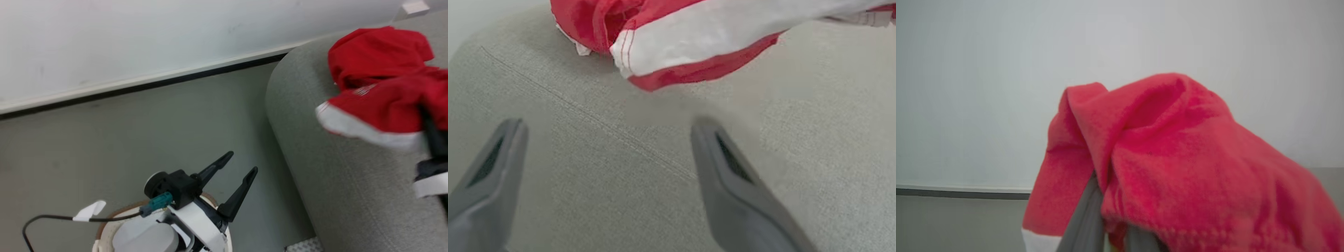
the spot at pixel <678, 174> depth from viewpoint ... 39.4 cm
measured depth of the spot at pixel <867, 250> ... 37.8 cm
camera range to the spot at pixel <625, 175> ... 39.4 cm
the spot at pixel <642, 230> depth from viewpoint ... 38.9 cm
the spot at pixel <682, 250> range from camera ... 38.2 cm
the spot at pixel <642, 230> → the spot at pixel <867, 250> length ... 19.1 cm
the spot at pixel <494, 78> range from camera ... 43.4 cm
